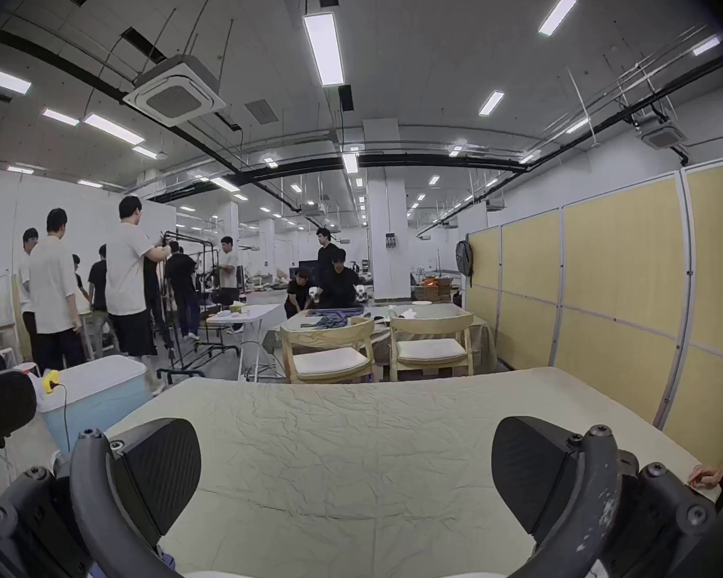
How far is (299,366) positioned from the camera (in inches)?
58.61

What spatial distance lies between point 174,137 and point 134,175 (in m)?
3.270

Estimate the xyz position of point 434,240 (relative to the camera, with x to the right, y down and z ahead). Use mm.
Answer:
(2288, -1517, 7815)

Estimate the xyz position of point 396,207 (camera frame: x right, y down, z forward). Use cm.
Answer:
(95.0, -218.9, 675.8)

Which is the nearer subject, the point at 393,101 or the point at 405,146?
the point at 393,101

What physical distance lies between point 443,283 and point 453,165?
3.129 metres

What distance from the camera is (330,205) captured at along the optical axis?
811.9cm

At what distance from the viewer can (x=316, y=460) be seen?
0.635m

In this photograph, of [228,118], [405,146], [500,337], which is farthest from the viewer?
[405,146]

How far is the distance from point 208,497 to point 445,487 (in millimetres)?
605

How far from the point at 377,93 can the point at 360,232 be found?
165.81 inches

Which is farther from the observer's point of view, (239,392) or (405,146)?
(405,146)

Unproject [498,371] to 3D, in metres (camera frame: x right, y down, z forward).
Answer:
(1.322, 0.787, 2.198)

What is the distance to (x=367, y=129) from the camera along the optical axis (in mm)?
6502

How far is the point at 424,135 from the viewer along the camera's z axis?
23.000 feet

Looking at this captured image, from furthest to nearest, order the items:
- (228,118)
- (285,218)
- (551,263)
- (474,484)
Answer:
(285,218) → (228,118) → (551,263) → (474,484)

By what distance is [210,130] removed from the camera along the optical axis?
5.607 meters

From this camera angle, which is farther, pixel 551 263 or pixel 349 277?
pixel 349 277

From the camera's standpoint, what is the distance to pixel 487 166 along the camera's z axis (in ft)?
19.559

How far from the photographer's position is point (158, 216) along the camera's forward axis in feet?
16.511

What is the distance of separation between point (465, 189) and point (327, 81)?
6645 millimetres

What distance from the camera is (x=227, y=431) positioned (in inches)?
29.12

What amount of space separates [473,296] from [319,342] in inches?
96.50
